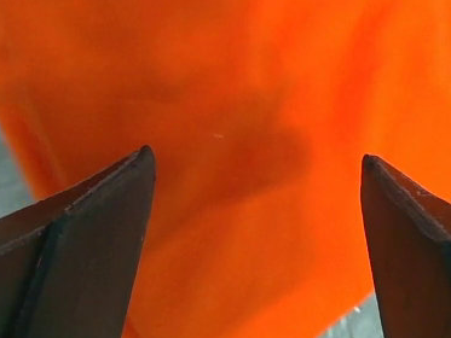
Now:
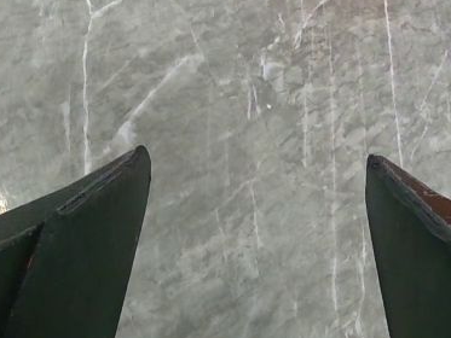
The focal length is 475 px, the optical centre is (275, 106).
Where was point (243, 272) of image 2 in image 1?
out of view
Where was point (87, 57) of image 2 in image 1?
hidden
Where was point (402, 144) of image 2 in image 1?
out of view
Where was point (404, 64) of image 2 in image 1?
out of view
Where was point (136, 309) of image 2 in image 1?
out of view
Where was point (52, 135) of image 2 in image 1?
out of view
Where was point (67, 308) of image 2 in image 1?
on the gripper
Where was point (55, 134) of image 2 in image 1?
out of view
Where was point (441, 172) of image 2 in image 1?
out of view
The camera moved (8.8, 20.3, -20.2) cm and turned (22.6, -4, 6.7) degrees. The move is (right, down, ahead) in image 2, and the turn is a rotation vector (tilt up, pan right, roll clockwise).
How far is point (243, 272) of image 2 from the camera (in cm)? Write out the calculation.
Match in image 1: out of view, so can't triangulate
Estimated depth ≈ 34.9 cm
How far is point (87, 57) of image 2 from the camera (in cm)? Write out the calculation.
Match in image 1: hidden, so can't triangulate
Estimated depth ≈ 34.6 cm
